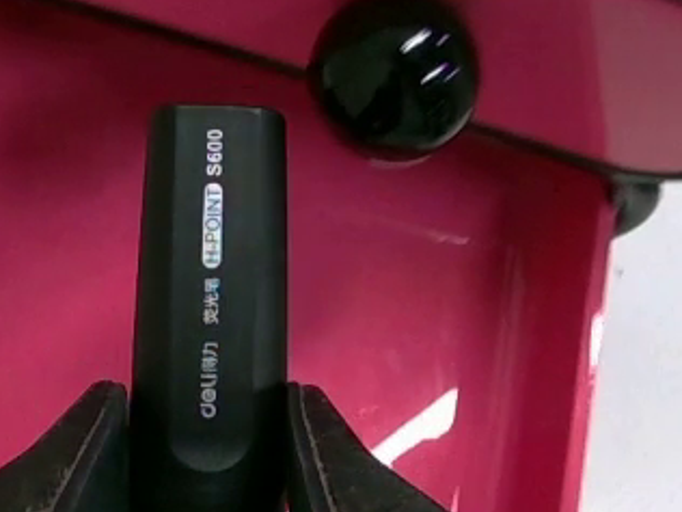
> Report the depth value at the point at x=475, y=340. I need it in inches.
9 inches
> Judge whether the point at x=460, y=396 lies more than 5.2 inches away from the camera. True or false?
True
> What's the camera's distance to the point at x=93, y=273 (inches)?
8 inches
